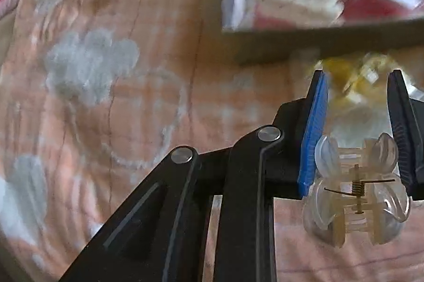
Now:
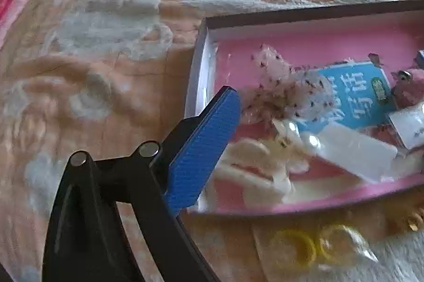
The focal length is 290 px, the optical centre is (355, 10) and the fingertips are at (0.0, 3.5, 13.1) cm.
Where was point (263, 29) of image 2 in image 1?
out of view
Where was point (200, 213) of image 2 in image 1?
[242, 33]
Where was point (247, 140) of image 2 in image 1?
out of view
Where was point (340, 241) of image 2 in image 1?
[383, 73]
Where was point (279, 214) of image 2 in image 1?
[325, 29]
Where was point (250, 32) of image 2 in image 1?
out of view
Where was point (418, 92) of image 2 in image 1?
out of view
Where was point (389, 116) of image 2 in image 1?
out of view
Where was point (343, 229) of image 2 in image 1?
[385, 59]
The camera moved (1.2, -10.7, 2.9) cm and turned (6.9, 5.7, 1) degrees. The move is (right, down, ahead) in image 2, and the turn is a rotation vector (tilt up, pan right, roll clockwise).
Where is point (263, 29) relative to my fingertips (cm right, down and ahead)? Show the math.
In image 1: out of view, so can't triangulate
Depth ≈ 34.0 cm
Right of the camera ≈ -11.2 cm
Down from the camera ≈ 2.3 cm
From the fingertips = (right, down, depth) − fingertips = (-11.2, 2.3, 34.0) − (0.0, 3.5, 13.1) = (-11.2, -1.2, 20.9) cm
Would the fingertips close on that exact spot? no
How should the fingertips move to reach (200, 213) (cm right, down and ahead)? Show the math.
In image 1: (242, 33)
Lens distortion: too large to triangulate
Depth ≈ 16.1 cm
Right of the camera ≈ -12.2 cm
Down from the camera ≈ 16.0 cm
From the fingertips = (right, down, depth) − fingertips = (-12.2, 16.0, 16.1) − (0.0, 3.5, 13.1) = (-12.2, 12.5, 3.0) cm
Would the fingertips close on that exact spot? no
